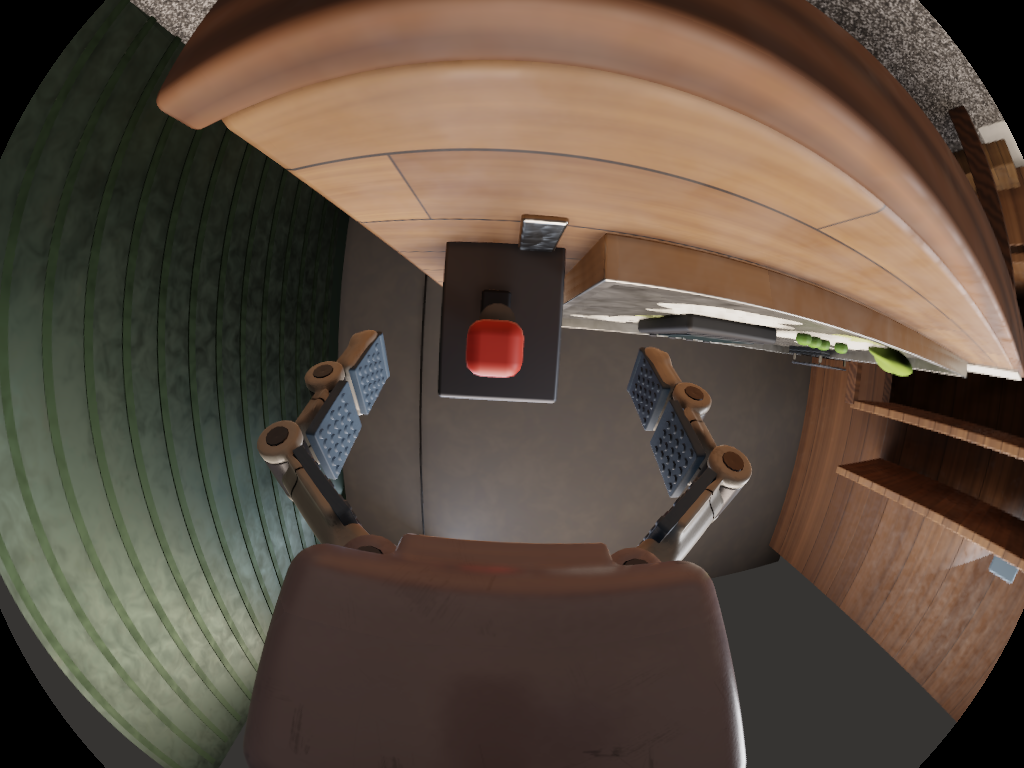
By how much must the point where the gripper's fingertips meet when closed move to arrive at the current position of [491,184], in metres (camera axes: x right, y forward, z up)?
(-0.010, 0.009, 0.090)

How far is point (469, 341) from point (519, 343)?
0.024 m

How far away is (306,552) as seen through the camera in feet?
0.146

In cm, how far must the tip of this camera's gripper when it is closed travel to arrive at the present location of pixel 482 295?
13.7

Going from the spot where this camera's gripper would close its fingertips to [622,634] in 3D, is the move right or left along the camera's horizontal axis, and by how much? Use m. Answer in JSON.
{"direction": "right", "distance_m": 0.017}

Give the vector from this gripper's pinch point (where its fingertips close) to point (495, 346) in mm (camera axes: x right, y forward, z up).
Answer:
(-7, 18, 7)

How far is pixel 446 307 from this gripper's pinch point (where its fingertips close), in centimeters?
14.5

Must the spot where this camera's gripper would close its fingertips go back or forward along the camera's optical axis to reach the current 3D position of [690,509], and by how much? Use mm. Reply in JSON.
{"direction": "back", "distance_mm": 68}

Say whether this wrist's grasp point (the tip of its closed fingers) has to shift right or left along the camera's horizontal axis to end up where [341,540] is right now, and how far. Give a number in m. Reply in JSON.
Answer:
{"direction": "left", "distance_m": 0.039}

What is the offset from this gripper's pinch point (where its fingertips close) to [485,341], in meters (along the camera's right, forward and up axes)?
(-0.012, 0.017, 0.009)

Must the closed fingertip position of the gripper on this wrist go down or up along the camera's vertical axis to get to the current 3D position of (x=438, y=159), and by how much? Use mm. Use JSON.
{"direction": "up", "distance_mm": 88}

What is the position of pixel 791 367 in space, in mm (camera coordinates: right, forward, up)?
(1774, 1623, 105)

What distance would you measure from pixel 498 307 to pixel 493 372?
3.9 cm

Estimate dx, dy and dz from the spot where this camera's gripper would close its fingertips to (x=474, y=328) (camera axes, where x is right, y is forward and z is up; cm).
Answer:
(-1.7, 1.8, 1.6)

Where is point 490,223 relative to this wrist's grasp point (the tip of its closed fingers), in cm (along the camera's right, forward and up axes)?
(-1.4, 7.1, 9.8)

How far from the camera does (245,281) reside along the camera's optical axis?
82.2 centimetres

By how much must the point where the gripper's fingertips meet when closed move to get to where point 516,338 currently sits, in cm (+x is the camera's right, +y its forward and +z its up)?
(0.3, 1.9, 1.1)

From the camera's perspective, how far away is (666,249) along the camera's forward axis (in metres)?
0.210

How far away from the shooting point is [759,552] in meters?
1.807

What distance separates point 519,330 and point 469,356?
2.7 centimetres
